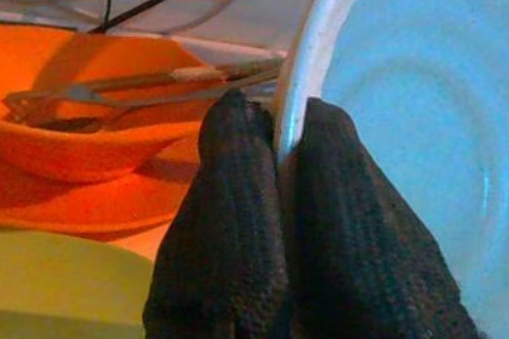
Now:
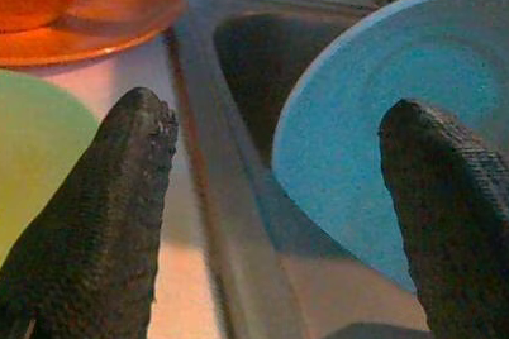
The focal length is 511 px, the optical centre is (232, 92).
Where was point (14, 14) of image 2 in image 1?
[106, 169]
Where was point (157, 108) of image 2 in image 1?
on the gripper
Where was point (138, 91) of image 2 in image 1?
on the gripper
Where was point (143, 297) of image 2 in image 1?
on the gripper
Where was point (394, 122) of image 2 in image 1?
on the gripper
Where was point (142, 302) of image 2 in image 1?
on the gripper
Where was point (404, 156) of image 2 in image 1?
on the gripper
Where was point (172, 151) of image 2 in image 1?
on the gripper
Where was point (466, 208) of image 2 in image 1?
on the gripper
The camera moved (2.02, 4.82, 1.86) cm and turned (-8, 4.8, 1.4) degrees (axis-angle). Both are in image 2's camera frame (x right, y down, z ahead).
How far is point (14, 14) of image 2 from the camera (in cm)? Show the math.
Match in image 1: (106, 169)
Lens distortion: small
With the camera's turn undone = (106, 169) rotated by (8, -4.8, -1.4) degrees = (62, 102)
Disparity in y = 102 - 14 = 88 px
Pixels from centre = 102 - 92 = 10 px
Depth = (focal length · move down - pixels from centre · move ahead) / disparity = (511 · 4.82 - 10 · 1.86) / 88 = (2463.02 - 18.6) / 88 = 2444.42 / 88 = 27.8 cm
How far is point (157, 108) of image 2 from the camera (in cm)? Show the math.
Match in image 1: it moves with the camera, so can't triangulate
Depth ≈ 9.5 cm
